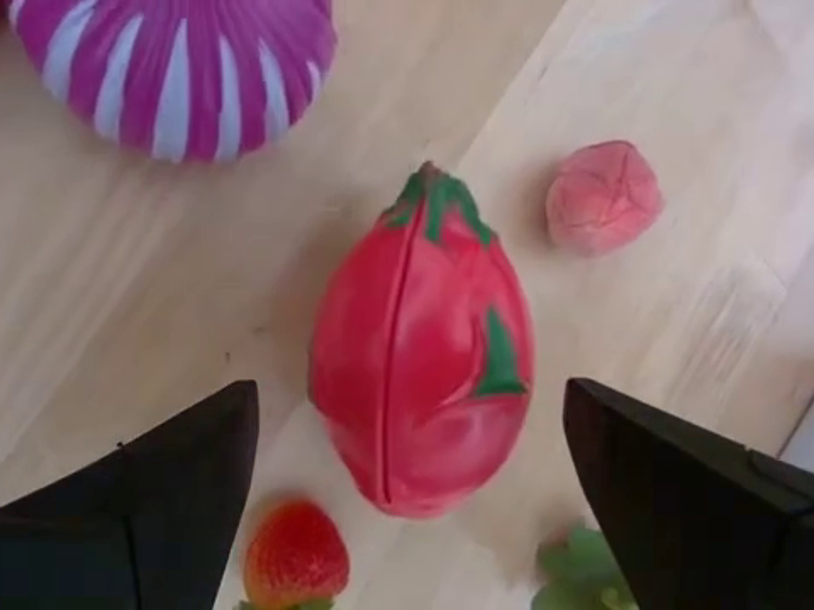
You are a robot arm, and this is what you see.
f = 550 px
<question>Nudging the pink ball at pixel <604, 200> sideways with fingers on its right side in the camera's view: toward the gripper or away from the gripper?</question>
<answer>Toward the gripper.</answer>
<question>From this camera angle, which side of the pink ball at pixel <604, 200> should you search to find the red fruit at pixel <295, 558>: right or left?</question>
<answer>Left.</answer>
